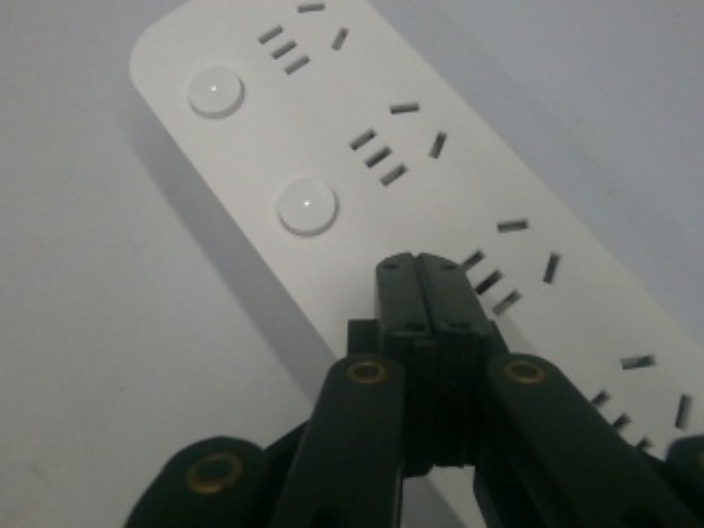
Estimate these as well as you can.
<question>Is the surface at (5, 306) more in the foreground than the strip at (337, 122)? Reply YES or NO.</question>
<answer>NO</answer>
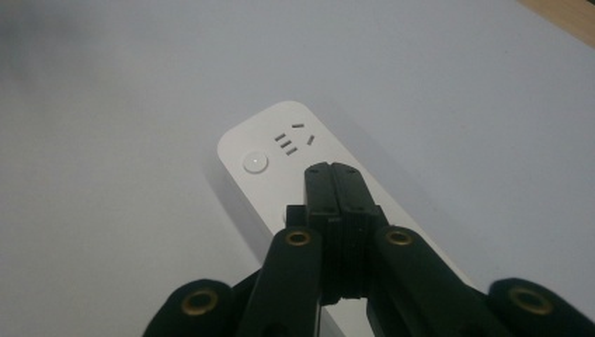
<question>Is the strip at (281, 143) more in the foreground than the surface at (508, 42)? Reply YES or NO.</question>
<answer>YES</answer>
